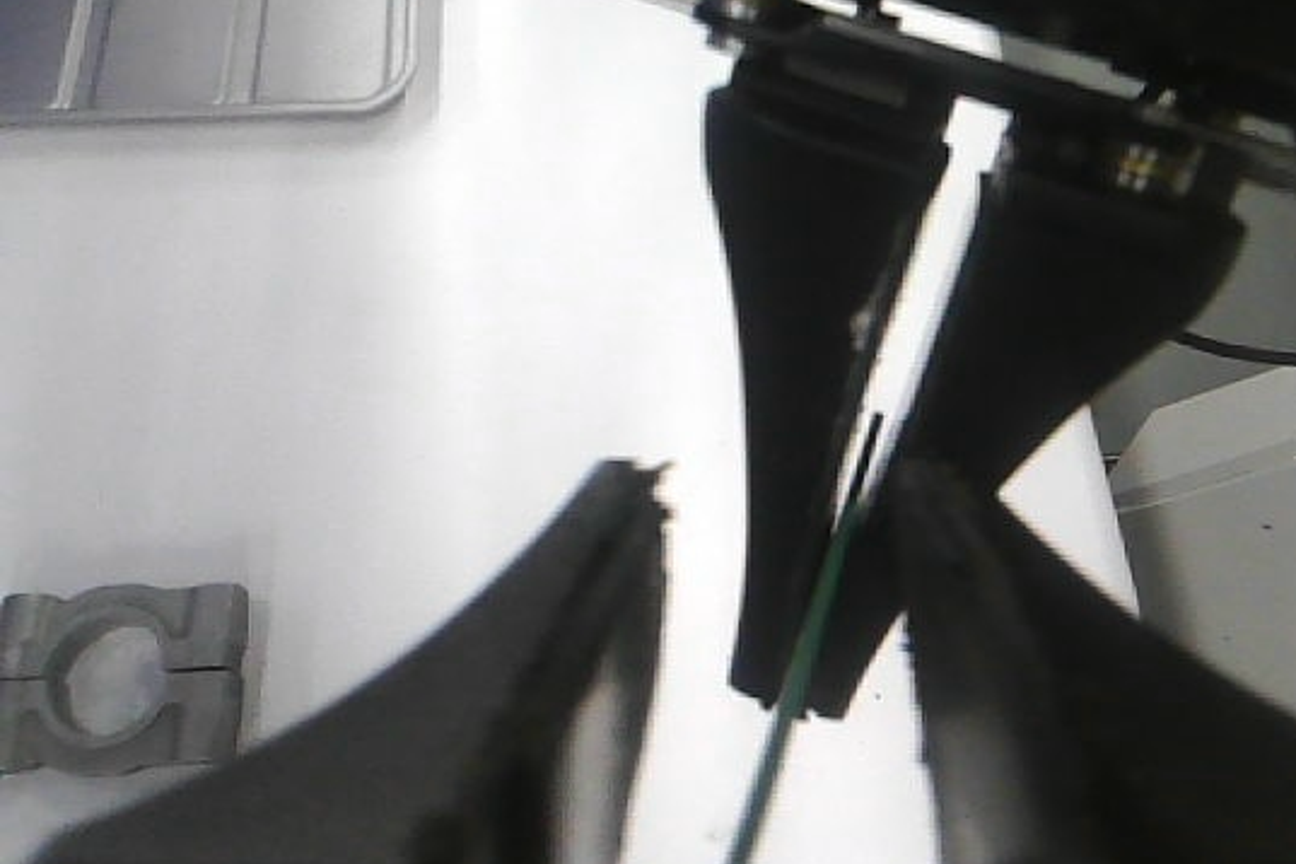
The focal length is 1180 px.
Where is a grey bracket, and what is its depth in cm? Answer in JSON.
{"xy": [196, 623], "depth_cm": 26.9}
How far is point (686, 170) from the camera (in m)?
0.348
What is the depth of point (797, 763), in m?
0.277
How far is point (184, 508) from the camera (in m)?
0.292
